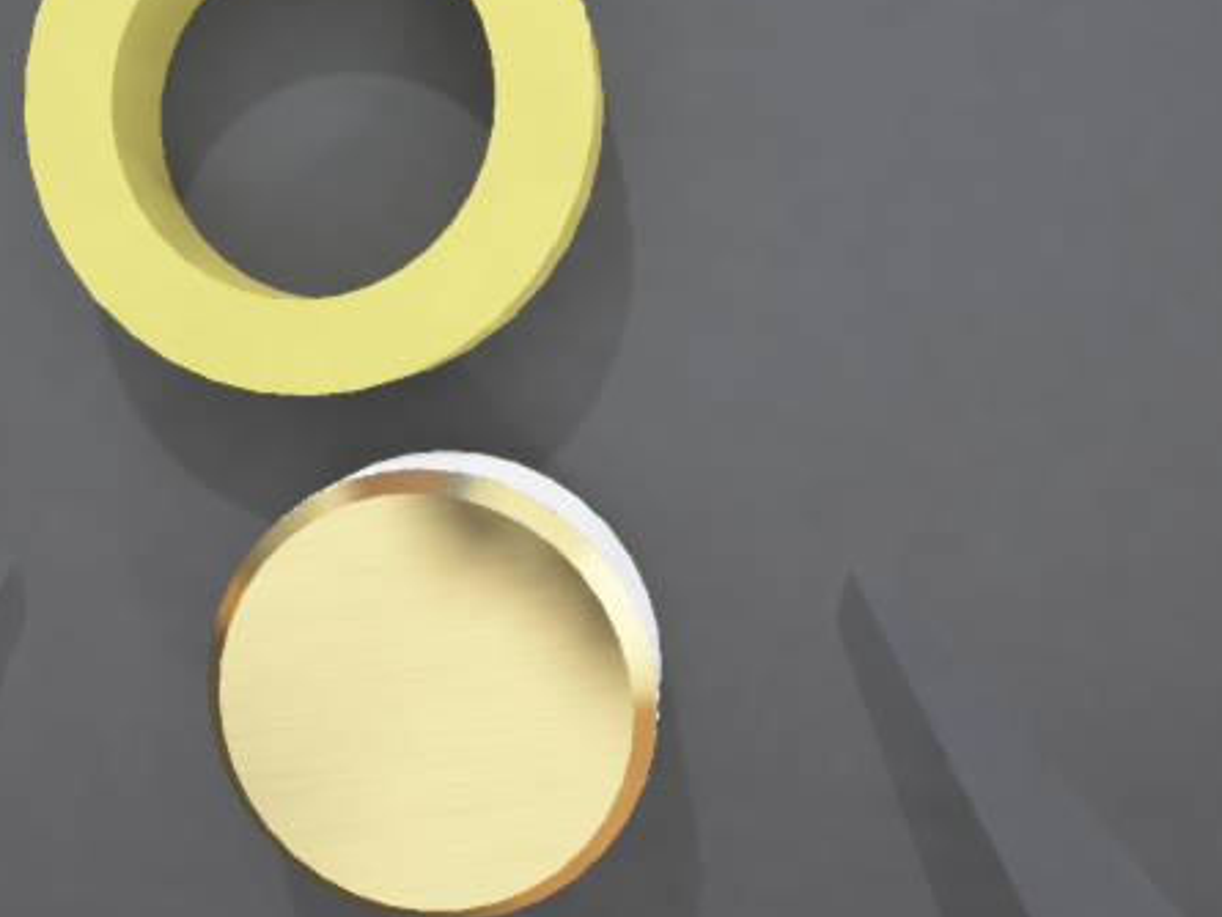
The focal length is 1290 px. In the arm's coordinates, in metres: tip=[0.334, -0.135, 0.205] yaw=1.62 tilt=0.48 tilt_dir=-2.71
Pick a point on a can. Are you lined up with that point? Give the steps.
Can: at (437, 687)
Where the gripper would land: (548, 456)
Gap right in the picture ~ -0.015 m
Gap up in the picture ~ -0.038 m
Picture right, in the arm's axes = (cos(yaw), sin(yaw)) = (cos(1.62), sin(1.62)) = (-0.049, 0.999)
Picture up, in the arm's axes = (-sin(yaw), cos(yaw)) = (-0.999, -0.049)
Move = gap right * picture right + gap up * picture up = -0.015 * (-0.049, 0.999) + (-0.038) * (-0.999, -0.049) = (0.039, -0.013) m
Target = tip + move = (0.334, -0.135) + (0.039, -0.013) = (0.373, -0.148) m
Distance to move = sqrt(0.039**2 + (-0.013)**2) = 0.041 m
Lined up (within 0.02 m)? 0.041 >= 0.02, so no
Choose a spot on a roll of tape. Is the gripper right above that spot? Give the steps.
Roll of tape: at (146, 9)
Where the gripper would land: (548, 456)
Gap right in the picture ~ -0.079 m
Gap up in the picture ~ 0.088 m
Picture right, in the arm's axes = (cos(yaw), sin(yaw)) = (cos(1.62), sin(1.62)) = (-0.049, 0.999)
Picture up, in the arm's axes = (-sin(yaw), cos(yaw)) = (-0.999, -0.049)
Move = gap right * picture right + gap up * picture up = -0.079 * (-0.049, 0.999) + 0.088 * (-0.999, -0.049) = (-0.084, -0.083) m
Target = tip + move = (0.334, -0.135) + (-0.084, -0.083) = (0.250, -0.218) m
Distance to move = sqrt((-0.084)**2 + (-0.083)**2) = 0.118 m
Lined up (within 0.02 m)? 0.118 >= 0.02, so no
